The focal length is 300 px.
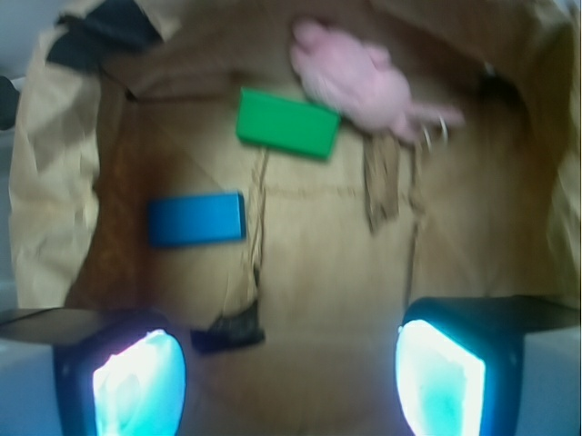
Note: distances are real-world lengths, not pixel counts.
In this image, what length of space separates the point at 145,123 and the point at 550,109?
0.228 metres

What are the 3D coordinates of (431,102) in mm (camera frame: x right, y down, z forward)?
(103, -80, 193)

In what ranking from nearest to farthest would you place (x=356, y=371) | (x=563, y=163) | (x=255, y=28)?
(x=563, y=163) → (x=255, y=28) → (x=356, y=371)

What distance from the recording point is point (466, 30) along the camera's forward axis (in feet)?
0.439

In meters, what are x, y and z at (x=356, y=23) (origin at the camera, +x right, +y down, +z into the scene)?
(0.045, -0.114, 0.165)

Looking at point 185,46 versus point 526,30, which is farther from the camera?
point 185,46

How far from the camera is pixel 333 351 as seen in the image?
7.95 inches

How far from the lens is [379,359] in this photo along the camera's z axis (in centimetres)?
20.0

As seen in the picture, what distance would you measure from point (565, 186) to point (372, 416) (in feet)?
0.599

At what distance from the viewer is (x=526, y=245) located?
0.175 meters

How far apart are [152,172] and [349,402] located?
21.0 centimetres

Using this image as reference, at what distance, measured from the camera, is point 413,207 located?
19.8 centimetres

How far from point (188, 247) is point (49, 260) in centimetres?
11.0

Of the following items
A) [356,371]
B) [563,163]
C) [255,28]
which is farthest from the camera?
[356,371]

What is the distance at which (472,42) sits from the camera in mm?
137

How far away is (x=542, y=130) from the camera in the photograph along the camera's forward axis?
126mm

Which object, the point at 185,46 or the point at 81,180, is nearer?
the point at 81,180

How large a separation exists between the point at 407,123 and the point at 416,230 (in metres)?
0.070

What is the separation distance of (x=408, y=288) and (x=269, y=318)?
96mm

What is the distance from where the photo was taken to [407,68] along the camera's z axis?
0.187 m

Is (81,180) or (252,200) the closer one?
(81,180)

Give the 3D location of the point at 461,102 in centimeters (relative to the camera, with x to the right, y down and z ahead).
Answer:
(12.3, -8.0, 19.2)

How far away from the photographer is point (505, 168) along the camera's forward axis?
186mm
